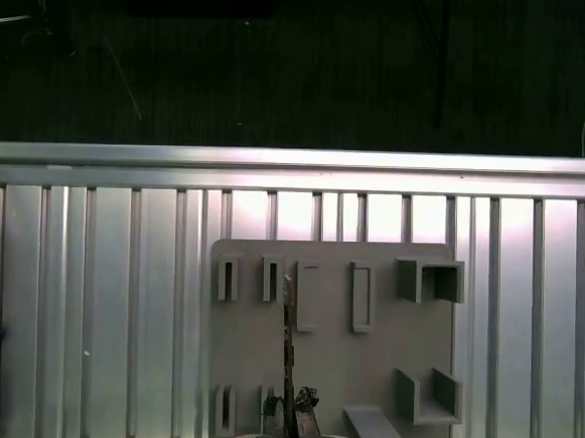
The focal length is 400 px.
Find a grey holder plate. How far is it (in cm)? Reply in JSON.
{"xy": [374, 331], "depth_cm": 34.2}
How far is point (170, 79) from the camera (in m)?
1.138
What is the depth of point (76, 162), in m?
0.348
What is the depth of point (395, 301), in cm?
34.3
